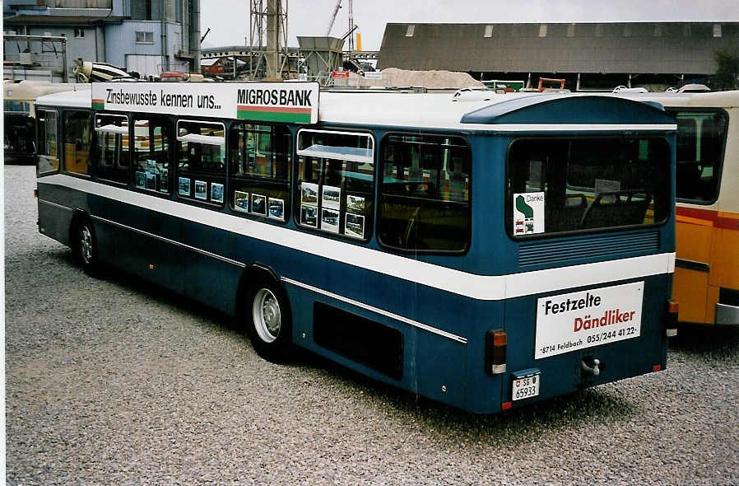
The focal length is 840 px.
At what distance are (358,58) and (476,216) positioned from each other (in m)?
18.9

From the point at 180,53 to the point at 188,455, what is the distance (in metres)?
58.3

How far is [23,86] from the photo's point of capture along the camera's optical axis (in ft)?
97.5

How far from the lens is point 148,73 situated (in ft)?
186

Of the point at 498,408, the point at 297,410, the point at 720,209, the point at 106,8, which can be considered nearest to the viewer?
the point at 498,408

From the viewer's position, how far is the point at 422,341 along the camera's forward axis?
5.36 metres

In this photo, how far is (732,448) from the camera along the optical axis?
5.42 meters

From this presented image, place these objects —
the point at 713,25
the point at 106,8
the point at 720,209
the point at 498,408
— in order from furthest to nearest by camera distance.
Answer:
1. the point at 106,8
2. the point at 713,25
3. the point at 720,209
4. the point at 498,408

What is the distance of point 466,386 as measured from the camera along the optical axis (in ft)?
16.6

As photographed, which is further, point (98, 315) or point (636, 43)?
point (636, 43)

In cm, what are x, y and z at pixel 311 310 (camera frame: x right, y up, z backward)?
(-45, -52, -646)

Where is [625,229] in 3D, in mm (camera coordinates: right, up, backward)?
(1718, 91, -5602)

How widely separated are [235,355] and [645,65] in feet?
136

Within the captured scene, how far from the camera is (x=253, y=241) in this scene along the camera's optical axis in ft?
23.6

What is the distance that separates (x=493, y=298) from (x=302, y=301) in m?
2.06

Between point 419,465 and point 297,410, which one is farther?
point 297,410

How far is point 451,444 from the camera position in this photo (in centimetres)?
544

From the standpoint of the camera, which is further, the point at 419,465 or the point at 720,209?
the point at 720,209

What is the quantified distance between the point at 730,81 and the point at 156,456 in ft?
59.5

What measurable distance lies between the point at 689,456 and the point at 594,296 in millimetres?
1156

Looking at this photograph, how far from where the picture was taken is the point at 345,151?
19.9ft

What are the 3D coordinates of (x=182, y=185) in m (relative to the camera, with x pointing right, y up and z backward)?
(-1.87, 0.57, -8.33)

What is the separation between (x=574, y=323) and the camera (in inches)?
209
